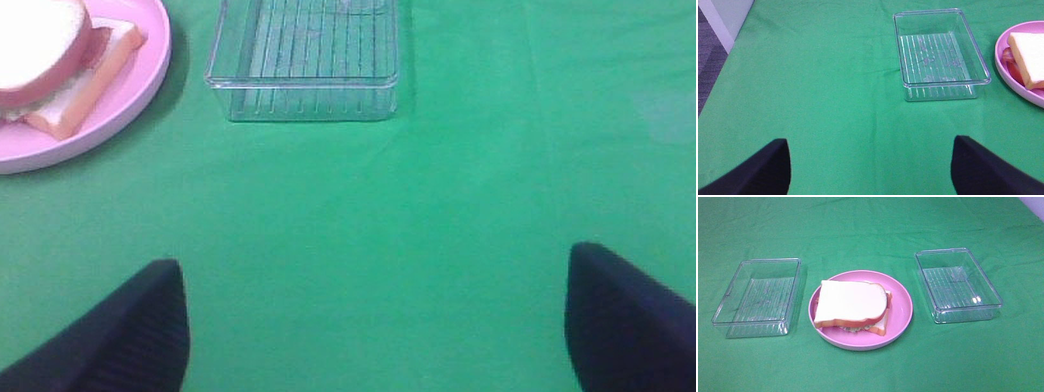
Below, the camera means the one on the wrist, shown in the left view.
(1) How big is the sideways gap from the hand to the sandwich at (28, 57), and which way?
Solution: left by 22.8 cm
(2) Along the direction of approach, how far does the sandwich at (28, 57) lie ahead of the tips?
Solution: 34.0 cm
